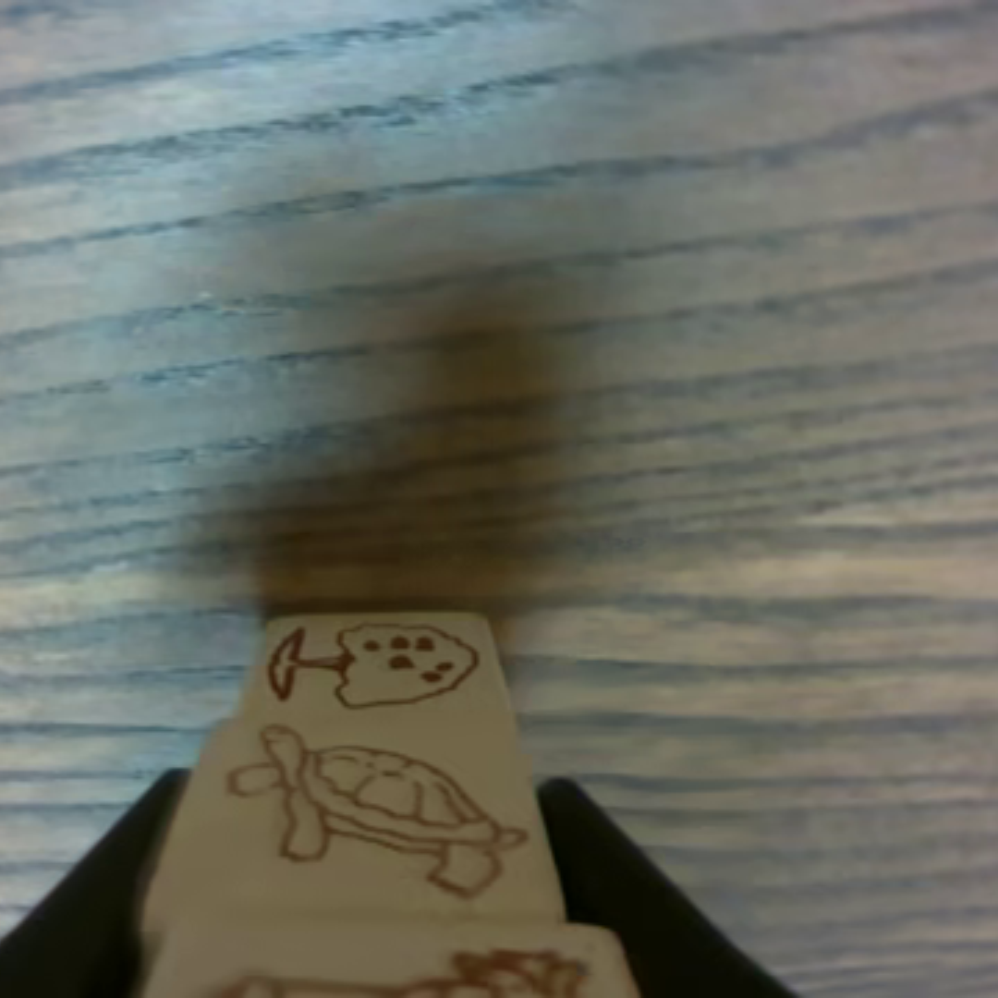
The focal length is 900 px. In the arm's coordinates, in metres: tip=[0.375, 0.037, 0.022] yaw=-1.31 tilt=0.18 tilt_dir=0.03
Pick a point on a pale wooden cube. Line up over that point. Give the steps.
Pale wooden cube: pixel (223, 957)
Spot straight below the gripper: (381, 696)
Error right in the picture ≈ -0.012 m
Error up in the picture ≈ 0.013 m (measured parallel to the ground, though from here the point appears below the landing spot)
Picture right, in the arm's axes = (cos(yaw), sin(yaw)) = (cos(-1.31), sin(-1.31)) = (0.258, -0.966)
Picture up, in the arm's axes = (-sin(yaw), cos(yaw)) = (0.966, 0.258)
Move = error right × picture right + error up × picture up = -0.012 × (0.258, -0.966) + 0.013 × (0.966, 0.258) = (0.009, 0.015) m
New position = tip + move = (0.375, 0.037) + (0.009, 0.015) = (0.384, 0.052) m
Length of the move = √(0.009² + 0.015²) = 0.017 m
Lined up to begin with (within 0.02 m)? 0.017 < 0.02, so yes
